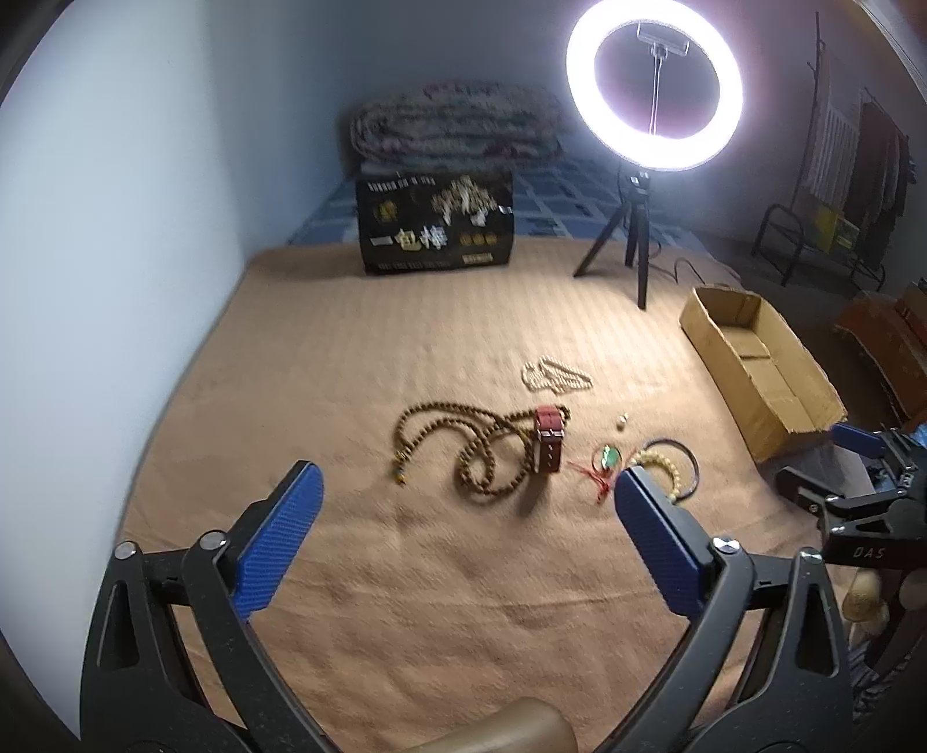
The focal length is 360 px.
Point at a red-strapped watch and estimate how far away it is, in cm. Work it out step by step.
Pixel: (548, 421)
Edges: (547, 472), (550, 405)
Size in the image = √((550 - 547)² + (472 - 405)²) = 67 px
Physical size ≈ 5.5 cm
Distance from the camera = focal length · physical size / size in the image = 360 · 5.5 / 67 = 29.6 cm
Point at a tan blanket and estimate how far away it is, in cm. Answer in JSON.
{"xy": [423, 607], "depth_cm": 21.7}
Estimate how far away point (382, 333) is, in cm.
43.5
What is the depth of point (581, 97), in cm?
34.3
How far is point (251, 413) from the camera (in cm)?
33.8
